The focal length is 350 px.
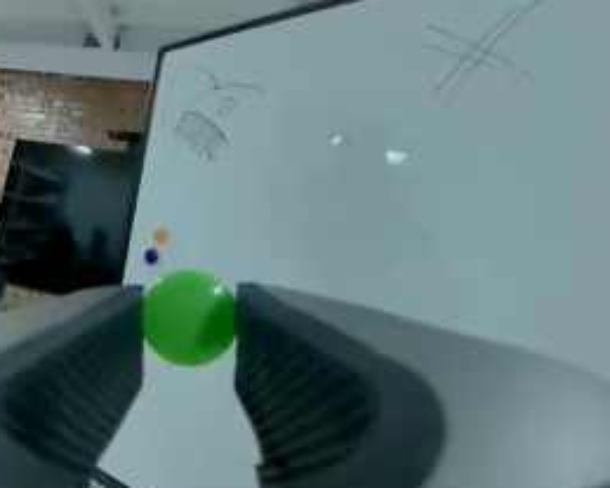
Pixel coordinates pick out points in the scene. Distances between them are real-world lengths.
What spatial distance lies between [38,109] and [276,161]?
248.6 cm

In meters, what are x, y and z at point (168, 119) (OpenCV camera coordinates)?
(-0.263, -0.235, 0.631)

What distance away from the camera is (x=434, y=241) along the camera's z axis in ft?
1.56

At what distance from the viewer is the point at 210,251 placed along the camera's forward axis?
577mm

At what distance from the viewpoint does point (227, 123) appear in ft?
1.92

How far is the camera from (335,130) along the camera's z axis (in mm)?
523

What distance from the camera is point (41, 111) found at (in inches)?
78.59

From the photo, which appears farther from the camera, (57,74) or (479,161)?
(57,74)

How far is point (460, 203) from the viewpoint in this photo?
467mm

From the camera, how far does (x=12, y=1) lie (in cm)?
160.4

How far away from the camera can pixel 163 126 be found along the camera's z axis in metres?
0.63

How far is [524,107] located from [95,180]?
1553mm

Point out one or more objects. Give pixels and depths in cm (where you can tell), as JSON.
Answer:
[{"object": "whiteboard", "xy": [526, 192]}, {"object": "green magnet", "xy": [189, 314], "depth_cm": 11.1}]

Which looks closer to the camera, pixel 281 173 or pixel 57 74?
pixel 281 173

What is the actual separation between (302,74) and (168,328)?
1.731 ft

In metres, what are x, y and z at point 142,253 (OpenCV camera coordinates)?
(-0.287, 0.030, 0.619)

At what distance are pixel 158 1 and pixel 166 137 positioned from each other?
1.94 m

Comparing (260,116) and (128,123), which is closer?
(260,116)
